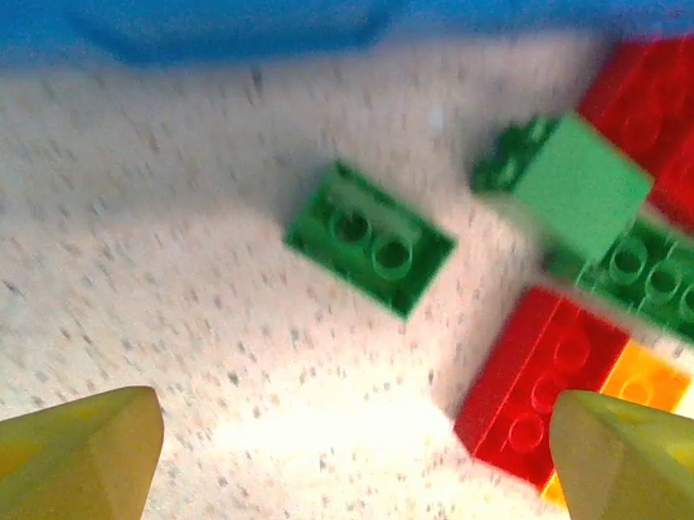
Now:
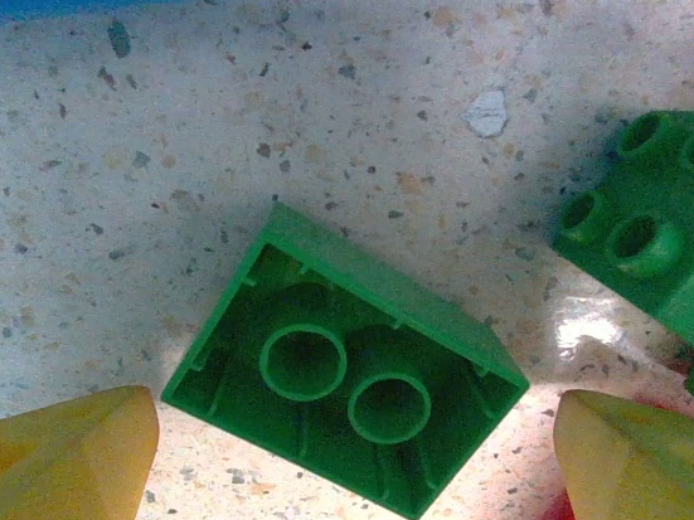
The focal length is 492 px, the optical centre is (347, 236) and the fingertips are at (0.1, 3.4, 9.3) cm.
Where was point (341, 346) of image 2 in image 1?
[370, 222]
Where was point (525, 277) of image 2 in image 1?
[458, 210]
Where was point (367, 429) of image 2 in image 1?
[380, 271]
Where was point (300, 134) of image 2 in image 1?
[343, 131]
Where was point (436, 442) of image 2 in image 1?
[415, 283]
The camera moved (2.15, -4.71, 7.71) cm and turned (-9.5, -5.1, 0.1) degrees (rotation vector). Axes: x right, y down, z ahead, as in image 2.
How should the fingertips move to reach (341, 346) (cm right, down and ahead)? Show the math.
Match in image 1: (370, 222)
Lens distortion: small
Without the rotation = (370, 222) rotated by (9.5, 5.1, -0.1) degrees = (415, 139)
Disparity in y = 139 - 346 = -207 px
Pixels from centre = 139 - 236 = -97 px
Depth = (focal length · move down - pixels from centre · move ahead) / disparity = (492 · (-4.71) - (-97) · 7.71) / (-207) = (-2317.32 - (-747.87)) / (-207) = -1569.45 / (-207) = 7.6 cm
Right of the camera = (x - centre x) · depth / focal length = (341 - 347) · 7.6 / 492 = -0.1 cm
Down from the camera = (y - centre y) · depth / focal length = (346 - 236) · 7.6 / 492 = 1.7 cm
Offset = (right, down, depth) - fingertips = (-0.1, 1.7, 7.6) - (0.1, 3.4, 9.3) = (-0.2, -1.7, -1.7) cm
Between the fingers? no
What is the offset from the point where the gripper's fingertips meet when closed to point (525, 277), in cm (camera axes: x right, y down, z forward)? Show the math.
Match in image 1: (458, 210)
Lens distortion: small
Without the rotation = (458, 210) rotated by (9.5, 5.1, -0.1) degrees = (508, 125)
Disparity in y = 125 - 277 = -152 px
Pixels from centre = 125 - 236 = -111 px
Depth = (focal length · move down - pixels from centre · move ahead) / disparity = (492 · (-4.71) - (-111) · 7.71) / (-152) = (-2317.32 - (-855.81)) / (-152) = -1461.51 / (-152) = 9.6 cm
Right of the camera = (x - centre x) · depth / focal length = (525 - 347) · 9.6 / 492 = 3.5 cm
Down from the camera = (y - centre y) · depth / focal length = (277 - 236) · 9.6 / 492 = 0.8 cm
Offset = (right, down, depth) - fingertips = (3.5, 0.8, 9.6) - (0.1, 3.4, 9.3) = (3.4, -2.6, 0.3) cm
Between the fingers? no
